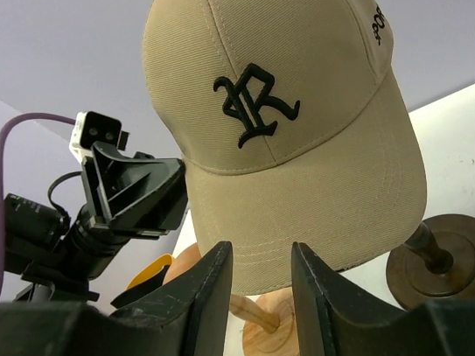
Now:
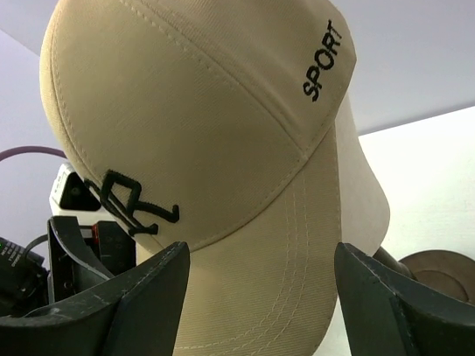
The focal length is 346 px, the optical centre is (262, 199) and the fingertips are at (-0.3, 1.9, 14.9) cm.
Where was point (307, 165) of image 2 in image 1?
[380, 90]
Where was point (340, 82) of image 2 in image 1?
[389, 39]
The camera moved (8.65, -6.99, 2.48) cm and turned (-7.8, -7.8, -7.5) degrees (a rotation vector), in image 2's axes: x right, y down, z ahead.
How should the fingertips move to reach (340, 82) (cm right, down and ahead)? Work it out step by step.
In image 1: (389, 39)
Lens distortion: small
Without the rotation = (389, 39) rotated by (7.8, 7.8, 7.5) degrees = (485, -12)
Shift in x = 485 − 340 = 145 px
Pixels from centre = 485 − 262 = 223 px
Depth = (focal length × move right − pixels from centre × move ahead) / shift = (346 × 8.65 − 223 × 2.48) / 145 = (2992.9 − 553.04) / 145 = 2439.86 / 145 = 16.8 cm
Right of the camera = (x − centre x) × depth / focal length = (340 − 262) × 16.8 / 346 = 3.8 cm
Down from the camera = (y − centre y) × depth / focal length = (82 − 199) × 16.8 / 346 = -5.7 cm
Offset = (right, down, depth) − fingertips = (3.8, -5.7, 16.8) − (-0.3, 1.9, 14.9) = (4.1, -7.6, 1.9) cm
If I closed now, would that point be between the fingertips? no
